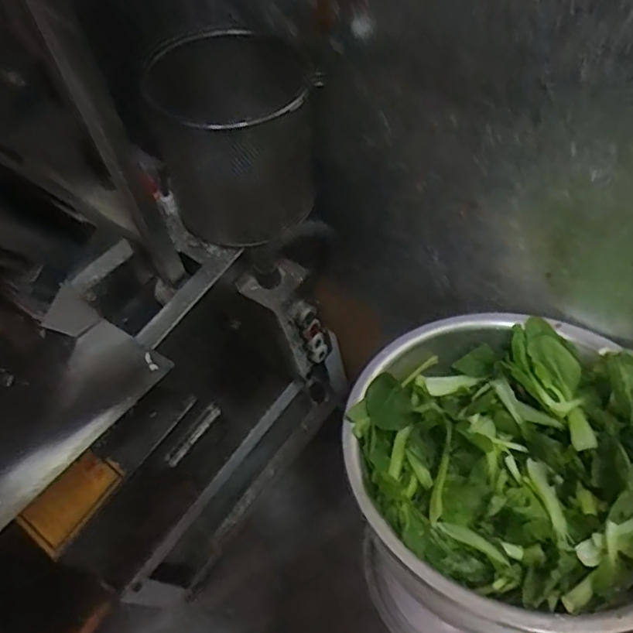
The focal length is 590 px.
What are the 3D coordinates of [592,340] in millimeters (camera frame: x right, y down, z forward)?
(297, 25, 639)

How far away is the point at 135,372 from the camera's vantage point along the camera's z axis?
677 mm

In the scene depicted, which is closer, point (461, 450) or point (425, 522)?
point (425, 522)

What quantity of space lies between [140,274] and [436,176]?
1.144ft

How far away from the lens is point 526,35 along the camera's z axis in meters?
0.474

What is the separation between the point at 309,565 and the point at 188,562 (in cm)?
21.8

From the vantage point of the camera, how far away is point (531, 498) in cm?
57.8

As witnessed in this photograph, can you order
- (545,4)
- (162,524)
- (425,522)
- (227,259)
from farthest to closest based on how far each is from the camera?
(162,524) → (227,259) → (425,522) → (545,4)

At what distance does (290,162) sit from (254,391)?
323 millimetres

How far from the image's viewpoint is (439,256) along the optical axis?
73.0 centimetres

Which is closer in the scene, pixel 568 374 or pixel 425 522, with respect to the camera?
pixel 425 522

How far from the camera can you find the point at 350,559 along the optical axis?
107.0cm

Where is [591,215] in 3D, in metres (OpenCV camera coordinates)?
(0.252, -0.092, 0.543)

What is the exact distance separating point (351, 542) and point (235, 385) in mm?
463

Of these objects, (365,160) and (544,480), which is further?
(365,160)

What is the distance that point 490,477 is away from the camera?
57.7cm

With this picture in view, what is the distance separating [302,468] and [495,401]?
0.532m

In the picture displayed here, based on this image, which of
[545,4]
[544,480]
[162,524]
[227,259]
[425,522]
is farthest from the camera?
[162,524]

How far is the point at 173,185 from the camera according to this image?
67.2 centimetres

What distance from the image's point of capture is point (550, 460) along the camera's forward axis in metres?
0.606

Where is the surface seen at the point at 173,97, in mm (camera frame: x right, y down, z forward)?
(-161, -248, 671)

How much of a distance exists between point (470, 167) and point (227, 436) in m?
0.493

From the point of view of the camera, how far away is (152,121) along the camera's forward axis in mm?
675
